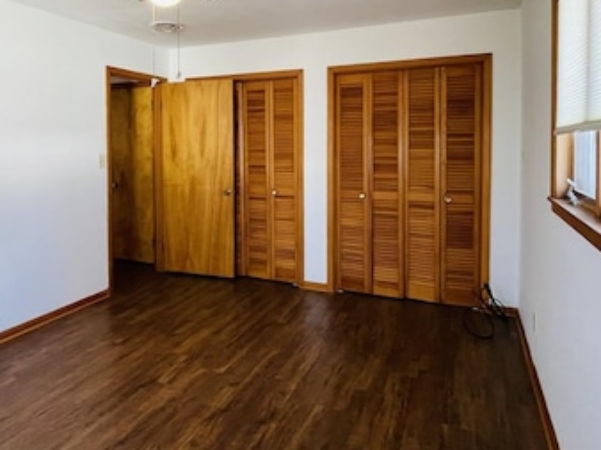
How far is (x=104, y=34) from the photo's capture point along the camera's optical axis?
12.2 feet

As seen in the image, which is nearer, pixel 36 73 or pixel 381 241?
pixel 36 73

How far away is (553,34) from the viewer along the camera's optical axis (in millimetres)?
2182

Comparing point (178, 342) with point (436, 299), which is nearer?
point (178, 342)

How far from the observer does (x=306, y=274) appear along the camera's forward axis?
4.56m

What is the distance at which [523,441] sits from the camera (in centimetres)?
243

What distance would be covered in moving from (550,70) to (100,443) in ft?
9.06

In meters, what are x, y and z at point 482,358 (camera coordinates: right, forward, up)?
(1.10, 3.26, -0.79)

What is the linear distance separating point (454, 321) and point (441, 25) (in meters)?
2.36

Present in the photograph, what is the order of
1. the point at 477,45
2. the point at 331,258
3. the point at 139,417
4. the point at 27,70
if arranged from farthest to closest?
the point at 331,258 > the point at 477,45 > the point at 27,70 > the point at 139,417

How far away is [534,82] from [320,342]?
85.2 inches

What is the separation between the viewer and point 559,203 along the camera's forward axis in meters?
2.16

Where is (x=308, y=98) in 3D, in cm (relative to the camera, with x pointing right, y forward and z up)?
(6, 424, 121)

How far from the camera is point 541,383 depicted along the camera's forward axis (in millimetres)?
2712

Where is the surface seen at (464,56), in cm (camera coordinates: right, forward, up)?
(132, 378, 141)

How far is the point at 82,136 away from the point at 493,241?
3.50m

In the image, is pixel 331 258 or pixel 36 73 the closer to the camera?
pixel 36 73

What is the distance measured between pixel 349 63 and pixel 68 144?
2549 mm

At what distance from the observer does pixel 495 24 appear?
3699mm

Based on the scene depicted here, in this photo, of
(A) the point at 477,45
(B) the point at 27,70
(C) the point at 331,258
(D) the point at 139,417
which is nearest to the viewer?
(D) the point at 139,417

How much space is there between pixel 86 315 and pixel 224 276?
1.46 m

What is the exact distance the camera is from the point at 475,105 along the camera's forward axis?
3.86m

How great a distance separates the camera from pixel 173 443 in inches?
88.4
